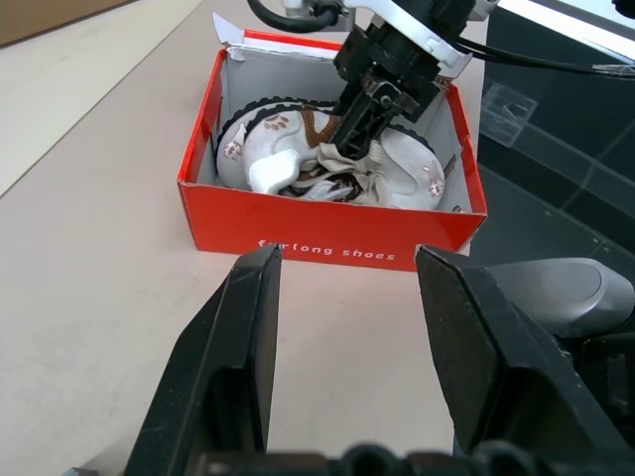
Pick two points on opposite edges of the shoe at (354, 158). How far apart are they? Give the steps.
True span ≈ 14.6 cm
Edges: (244, 146), (441, 169)
Apparent span = √((441 - 244)² + (169 - 146)²) = 198 px
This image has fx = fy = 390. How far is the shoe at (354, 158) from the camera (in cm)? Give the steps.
Distance from the camera = focal length × true span / apparent span = 390 × 14.6 / 198 = 28.8 cm
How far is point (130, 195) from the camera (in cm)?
31.7
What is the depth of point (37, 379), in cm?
23.5
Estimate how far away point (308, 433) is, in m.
0.237
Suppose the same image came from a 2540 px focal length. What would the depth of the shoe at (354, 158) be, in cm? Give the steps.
Distance from the camera = focal length × true span / apparent span = 2540 × 14.6 / 198 = 187.3 cm
